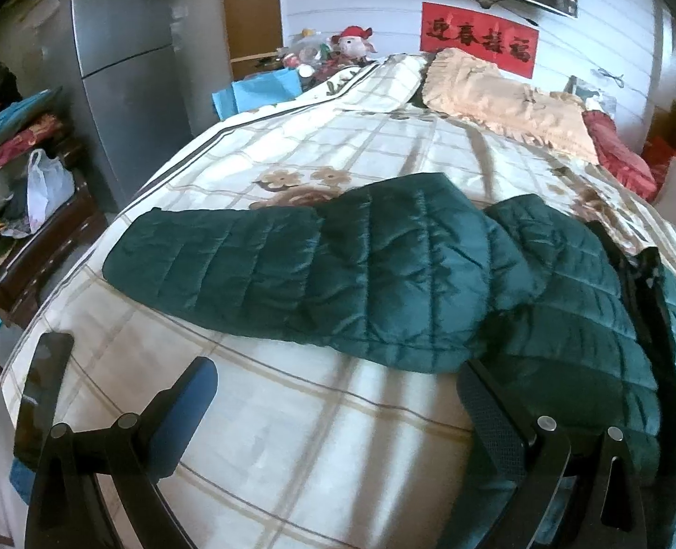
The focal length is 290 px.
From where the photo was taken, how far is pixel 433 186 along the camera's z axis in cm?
22.6

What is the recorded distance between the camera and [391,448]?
15.3cm

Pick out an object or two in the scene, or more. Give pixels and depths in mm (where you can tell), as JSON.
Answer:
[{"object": "jacket sleeve", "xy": [271, 268], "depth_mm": 223}, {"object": "grey fridge", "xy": [121, 72]}]

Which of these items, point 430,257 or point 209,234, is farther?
point 209,234

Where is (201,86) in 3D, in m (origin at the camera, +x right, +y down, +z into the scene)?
(-0.803, -1.129, 1.301)

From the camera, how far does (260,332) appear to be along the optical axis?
20.0 centimetres

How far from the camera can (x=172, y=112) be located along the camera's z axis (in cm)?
116.1

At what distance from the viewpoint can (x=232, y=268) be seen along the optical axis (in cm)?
23.0

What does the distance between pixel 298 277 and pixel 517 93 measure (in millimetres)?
1034

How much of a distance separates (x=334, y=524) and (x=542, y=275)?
0.25 meters

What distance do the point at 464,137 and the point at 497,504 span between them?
2.030 feet

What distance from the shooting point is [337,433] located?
0.531 ft

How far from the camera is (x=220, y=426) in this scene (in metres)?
0.17

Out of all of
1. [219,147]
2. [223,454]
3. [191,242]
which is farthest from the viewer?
[219,147]

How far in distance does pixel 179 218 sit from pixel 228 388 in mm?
206

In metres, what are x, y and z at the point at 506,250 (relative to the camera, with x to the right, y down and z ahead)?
(0.133, -0.020, 0.200)

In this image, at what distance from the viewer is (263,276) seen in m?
0.22
